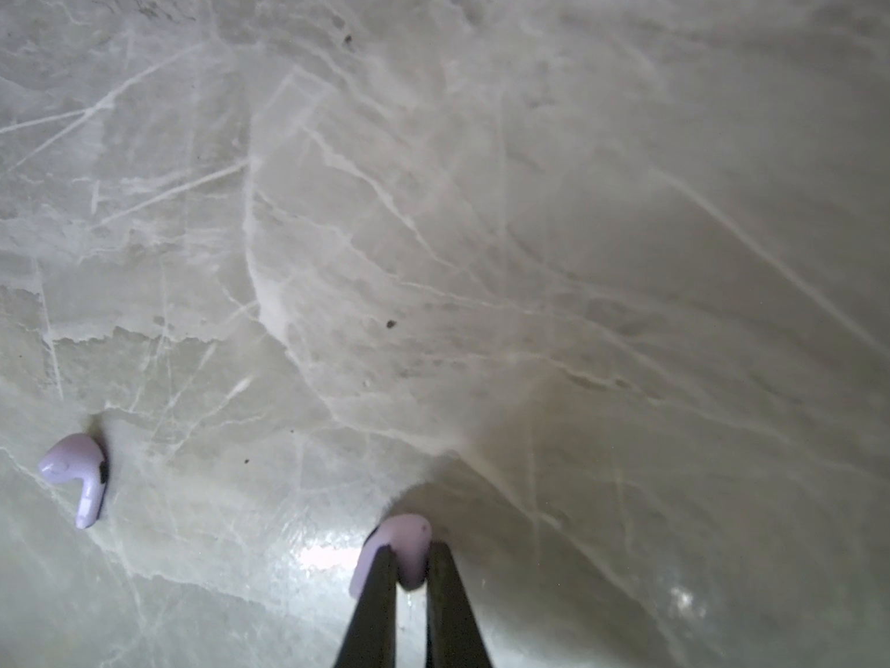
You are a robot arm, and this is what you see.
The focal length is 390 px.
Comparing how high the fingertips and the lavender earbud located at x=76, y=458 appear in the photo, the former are lower.
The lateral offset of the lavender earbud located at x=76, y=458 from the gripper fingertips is 11 centimeters to the left.
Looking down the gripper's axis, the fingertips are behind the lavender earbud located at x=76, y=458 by 4 centimeters.
